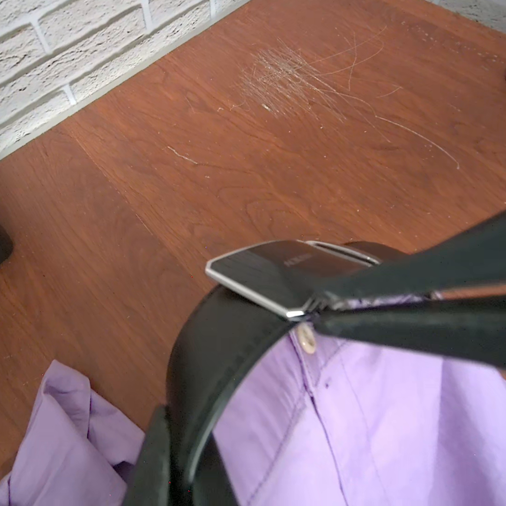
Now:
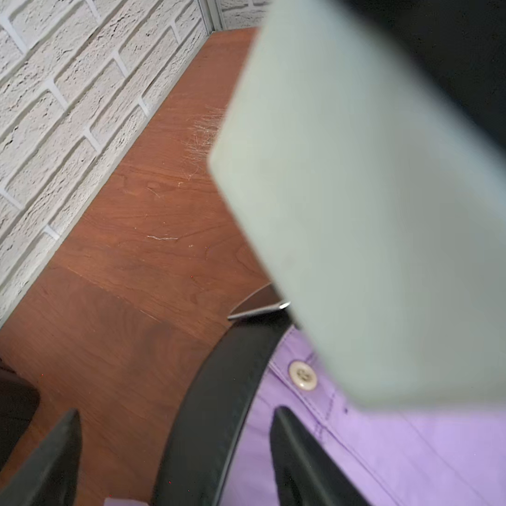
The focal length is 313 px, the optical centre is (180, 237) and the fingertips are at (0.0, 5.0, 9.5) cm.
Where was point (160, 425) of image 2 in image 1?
[120, 322]
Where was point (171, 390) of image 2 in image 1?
[140, 297]
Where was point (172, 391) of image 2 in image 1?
[140, 298]
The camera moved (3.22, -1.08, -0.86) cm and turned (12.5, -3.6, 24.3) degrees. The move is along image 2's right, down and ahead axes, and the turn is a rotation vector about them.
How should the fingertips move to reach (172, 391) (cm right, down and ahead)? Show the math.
Match in image 1: (140, 298)
Lens distortion: small
With the camera's turn undone = (140, 298) rotated by (-12.5, 3.6, -24.3) degrees = (203, 379)
Parallax in x = 203 - 172 = 31 px
Pixels from centre = 203 - 180 = 23 px
Depth = (focal length · move right - pixels from centre · move ahead) / parallax = (313 · 3.22 - 23 · (-0.86)) / 31 = (1007.86 - (-19.78)) / 31 = 1027.64 / 31 = 33.1 cm
Right of the camera ≈ -0.9 cm
Down from the camera ≈ 15.3 cm
From the fingertips = (right, down, depth) - fingertips = (-0.9, 15.3, 33.1) - (0.0, 5.0, 9.5) = (-0.9, 10.3, 23.6) cm
Between the fingers? no
